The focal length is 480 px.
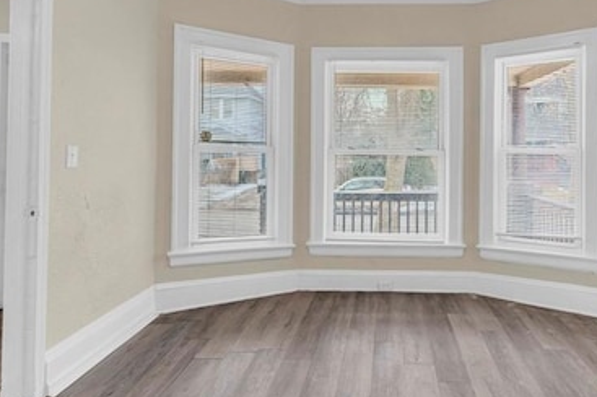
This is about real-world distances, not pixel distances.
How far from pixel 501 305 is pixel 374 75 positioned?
2109 millimetres

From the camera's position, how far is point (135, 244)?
11.6 feet

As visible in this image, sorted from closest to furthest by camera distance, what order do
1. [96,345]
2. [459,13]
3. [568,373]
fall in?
[568,373]
[96,345]
[459,13]

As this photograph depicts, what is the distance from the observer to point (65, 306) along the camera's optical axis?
2856 millimetres

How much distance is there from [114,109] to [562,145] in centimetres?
310

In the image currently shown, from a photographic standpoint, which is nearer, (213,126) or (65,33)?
(65,33)

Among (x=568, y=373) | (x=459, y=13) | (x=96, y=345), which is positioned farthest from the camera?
(x=459, y=13)

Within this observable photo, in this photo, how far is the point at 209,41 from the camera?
12.3 ft

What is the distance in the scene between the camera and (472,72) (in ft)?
12.2

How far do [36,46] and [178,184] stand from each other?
149 centimetres

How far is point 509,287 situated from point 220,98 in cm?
275

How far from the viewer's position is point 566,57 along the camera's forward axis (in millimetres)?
3248

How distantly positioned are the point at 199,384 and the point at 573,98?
3.07m

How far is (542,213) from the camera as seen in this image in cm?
352

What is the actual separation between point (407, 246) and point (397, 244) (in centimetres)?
8

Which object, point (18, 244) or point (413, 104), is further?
point (413, 104)

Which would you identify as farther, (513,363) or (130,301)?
(130,301)

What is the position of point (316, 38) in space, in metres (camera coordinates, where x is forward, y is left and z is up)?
(3.98, -0.16, 1.36)

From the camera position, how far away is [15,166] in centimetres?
257

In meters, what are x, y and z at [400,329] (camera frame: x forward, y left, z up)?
(3.27, -0.70, -0.86)

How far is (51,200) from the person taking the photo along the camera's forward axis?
2694 mm

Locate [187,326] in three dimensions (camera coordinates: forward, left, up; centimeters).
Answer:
(357, 71, -84)

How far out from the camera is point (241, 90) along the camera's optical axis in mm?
3975
